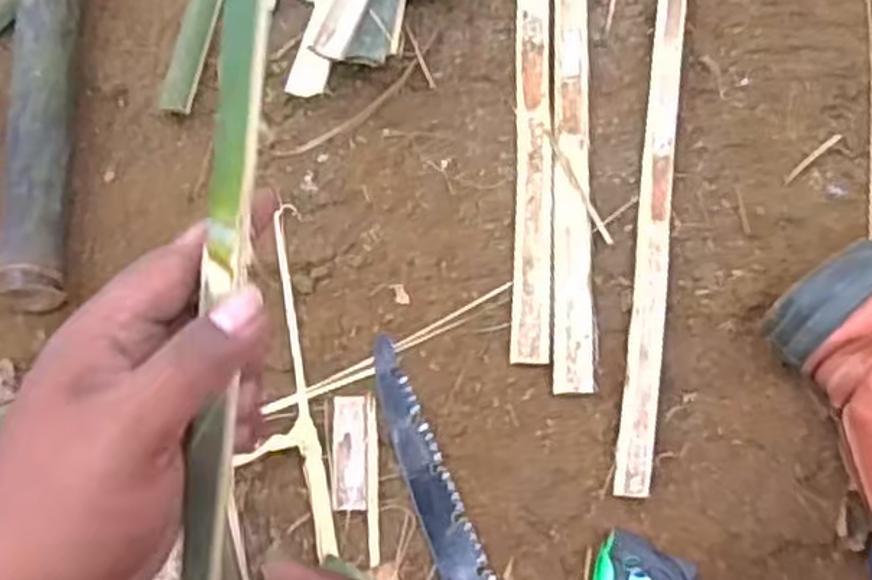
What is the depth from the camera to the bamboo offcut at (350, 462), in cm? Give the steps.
Edges: (348, 396), (348, 514)
Actual size parallel to the image plane ≈ 8.7 cm
Apparent size = 514 - 396 = 118 px
Focal length ≈ 910 px
Depth = focal length × actual size / apparent size = 910 × 8.7 / 118 = 67.1 cm
